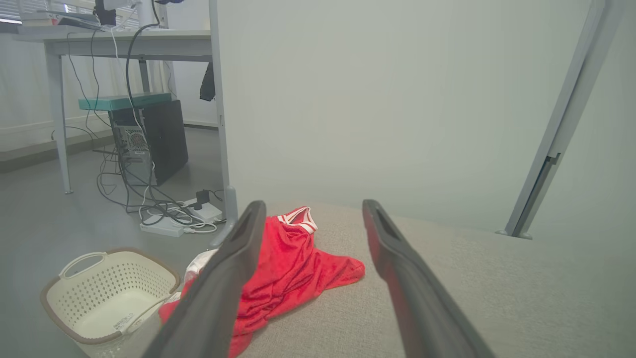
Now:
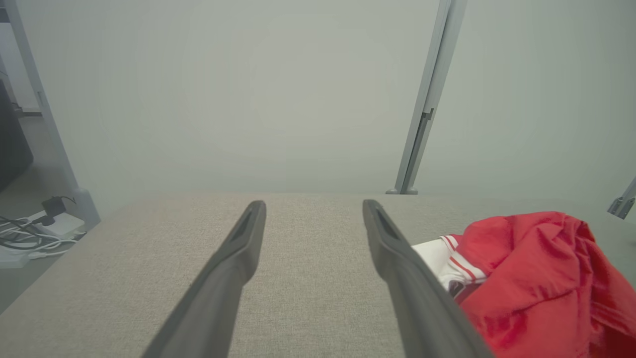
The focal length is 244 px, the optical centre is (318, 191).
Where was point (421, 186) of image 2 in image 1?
[537, 234]
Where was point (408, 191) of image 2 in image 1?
[521, 235]
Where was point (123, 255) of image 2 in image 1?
hidden
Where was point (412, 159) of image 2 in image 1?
[529, 203]
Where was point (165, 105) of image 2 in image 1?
[304, 132]
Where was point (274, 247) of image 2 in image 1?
hidden
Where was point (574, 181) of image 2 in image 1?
out of view
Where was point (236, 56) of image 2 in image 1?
[367, 97]
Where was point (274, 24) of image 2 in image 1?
[403, 71]
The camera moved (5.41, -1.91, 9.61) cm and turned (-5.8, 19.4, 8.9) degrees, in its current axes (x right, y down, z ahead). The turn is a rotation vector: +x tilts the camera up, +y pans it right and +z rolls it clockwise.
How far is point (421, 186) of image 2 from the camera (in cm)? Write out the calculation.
Same point in image 1: (537, 234)
Lens distortion: too large to triangulate
Depth by eye ≈ 83.9 cm
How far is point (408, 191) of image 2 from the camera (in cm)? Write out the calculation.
Same point in image 1: (521, 235)
Lens distortion: too large to triangulate
Depth by eye ≈ 84.1 cm
